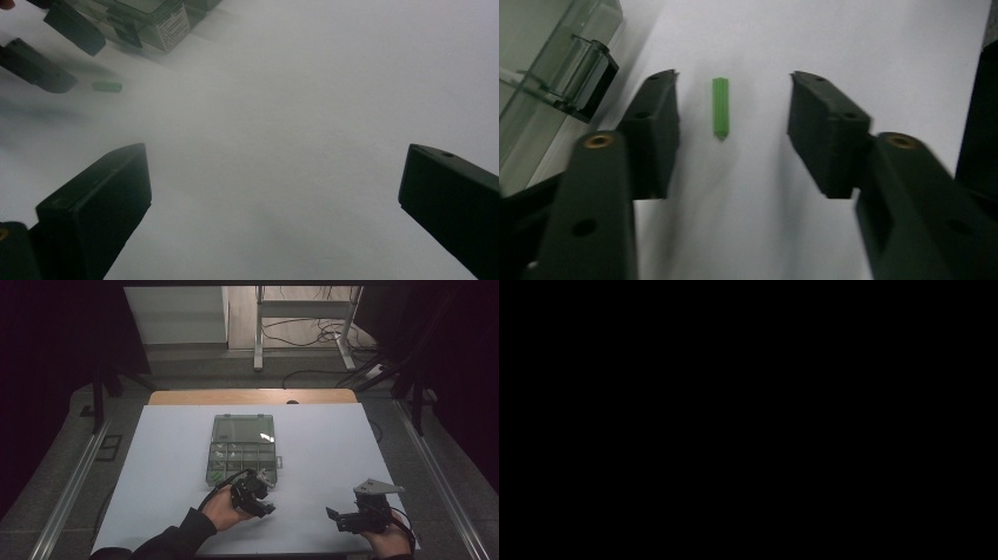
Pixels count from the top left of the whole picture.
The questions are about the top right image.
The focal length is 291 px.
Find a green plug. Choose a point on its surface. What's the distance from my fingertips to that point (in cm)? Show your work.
Where the fingertips would meet: at (730, 107), depth ≈ 10.8 cm
Green plug: at (720, 107), depth ≈ 12.5 cm
Ahead = object depth - fingertip depth = 12.5 - 10.8 = 1.7 cm
Right of the fingertips ≈ -0.3 cm
Down from the fingertips ≈ -0.1 cm
Total distance = √(ahead² + right² + down²) = √(1.7² + (-0.3)² + (-0.1)²) = 1.7 cm
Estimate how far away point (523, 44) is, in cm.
12.2
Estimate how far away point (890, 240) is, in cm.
6.1
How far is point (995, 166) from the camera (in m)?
0.18
